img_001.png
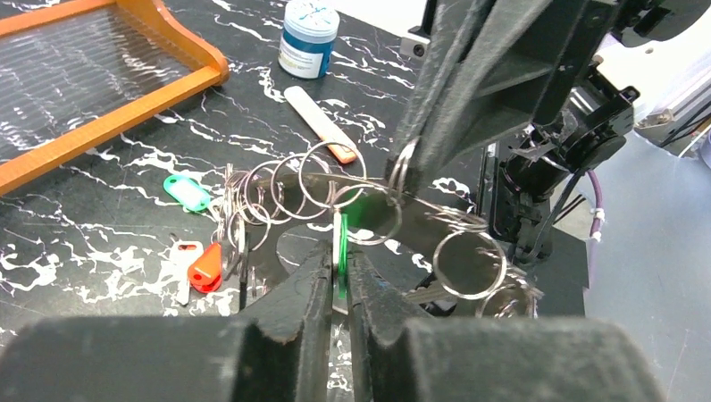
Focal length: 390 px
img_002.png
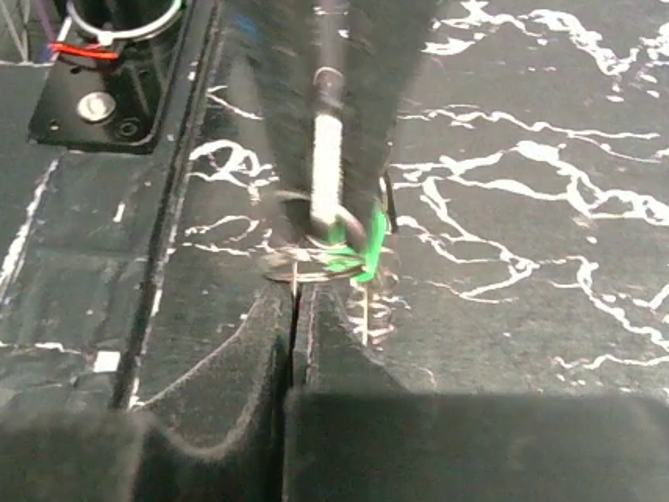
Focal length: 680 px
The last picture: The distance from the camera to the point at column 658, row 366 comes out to 30 centimeters.
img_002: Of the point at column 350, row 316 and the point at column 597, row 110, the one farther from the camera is the point at column 597, row 110.
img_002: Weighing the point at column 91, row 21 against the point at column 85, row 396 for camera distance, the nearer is the point at column 85, row 396.
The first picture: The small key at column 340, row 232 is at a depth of 13 centimeters.
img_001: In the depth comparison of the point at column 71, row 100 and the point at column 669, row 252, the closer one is the point at column 71, row 100.
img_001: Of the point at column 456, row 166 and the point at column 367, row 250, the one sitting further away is the point at column 456, row 166.
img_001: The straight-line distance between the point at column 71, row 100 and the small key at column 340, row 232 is 37 centimeters.
